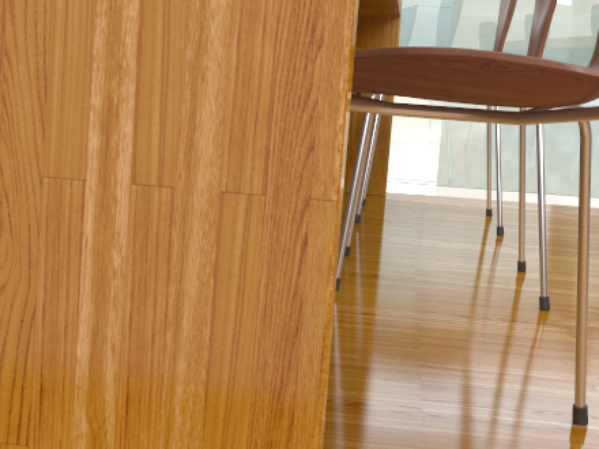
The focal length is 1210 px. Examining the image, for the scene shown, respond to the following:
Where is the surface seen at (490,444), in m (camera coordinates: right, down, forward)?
(0.20, 0.23, 1.28)

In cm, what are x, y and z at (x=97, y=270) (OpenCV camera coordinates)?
(-11, 2, 65)

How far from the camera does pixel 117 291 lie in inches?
25.6

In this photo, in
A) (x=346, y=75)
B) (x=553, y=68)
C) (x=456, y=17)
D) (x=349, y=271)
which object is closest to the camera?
(x=346, y=75)

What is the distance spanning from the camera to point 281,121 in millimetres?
632

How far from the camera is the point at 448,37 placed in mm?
3840

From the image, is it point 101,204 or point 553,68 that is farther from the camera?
point 553,68

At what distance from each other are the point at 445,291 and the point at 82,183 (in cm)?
158

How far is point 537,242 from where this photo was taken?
2.95 meters

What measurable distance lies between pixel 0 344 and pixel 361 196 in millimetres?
2427

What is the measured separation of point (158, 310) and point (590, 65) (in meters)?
0.70

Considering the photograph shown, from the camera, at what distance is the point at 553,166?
389cm

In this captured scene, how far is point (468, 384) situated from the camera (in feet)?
5.02

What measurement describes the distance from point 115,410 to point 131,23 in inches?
8.2

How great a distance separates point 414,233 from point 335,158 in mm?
2333

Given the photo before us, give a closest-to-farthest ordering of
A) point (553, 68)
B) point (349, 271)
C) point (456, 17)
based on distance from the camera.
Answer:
point (553, 68), point (349, 271), point (456, 17)

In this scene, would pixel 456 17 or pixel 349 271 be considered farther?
pixel 456 17

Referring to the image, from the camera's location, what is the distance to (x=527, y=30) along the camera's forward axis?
3.84 meters

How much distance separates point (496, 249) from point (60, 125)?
2209mm

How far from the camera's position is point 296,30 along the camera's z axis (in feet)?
2.05

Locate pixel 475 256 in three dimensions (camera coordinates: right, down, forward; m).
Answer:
(0.38, 0.07, 2.64)

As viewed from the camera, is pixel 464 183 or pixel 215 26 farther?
pixel 464 183

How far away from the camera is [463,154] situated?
3.89 m
